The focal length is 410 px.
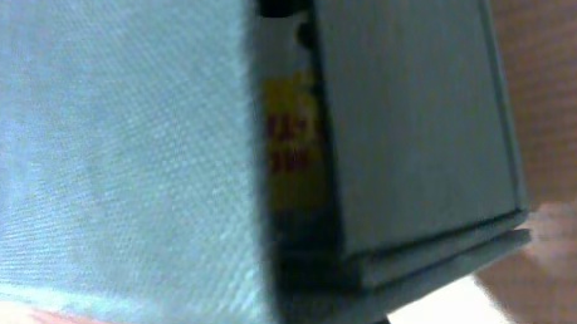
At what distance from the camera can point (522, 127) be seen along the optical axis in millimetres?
104

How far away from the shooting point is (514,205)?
0.329 ft

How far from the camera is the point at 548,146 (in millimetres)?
99

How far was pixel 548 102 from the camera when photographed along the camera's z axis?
3.90 inches

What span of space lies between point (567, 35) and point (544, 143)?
0.094 feet

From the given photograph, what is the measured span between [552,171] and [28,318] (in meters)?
0.369

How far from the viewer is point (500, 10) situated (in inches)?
4.24

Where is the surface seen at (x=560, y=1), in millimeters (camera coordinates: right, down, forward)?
(71, -42, 98)

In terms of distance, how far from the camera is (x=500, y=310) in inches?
4.15

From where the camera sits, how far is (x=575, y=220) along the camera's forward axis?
0.094m

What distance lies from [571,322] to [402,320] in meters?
0.047

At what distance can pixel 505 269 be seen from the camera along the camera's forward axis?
0.345 ft

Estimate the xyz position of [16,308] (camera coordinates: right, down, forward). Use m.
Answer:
(-0.213, 0.115, 0.349)

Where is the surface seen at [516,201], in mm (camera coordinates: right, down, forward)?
(59, 10, 101)

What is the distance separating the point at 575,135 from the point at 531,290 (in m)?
0.042

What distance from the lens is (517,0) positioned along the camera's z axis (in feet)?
0.345
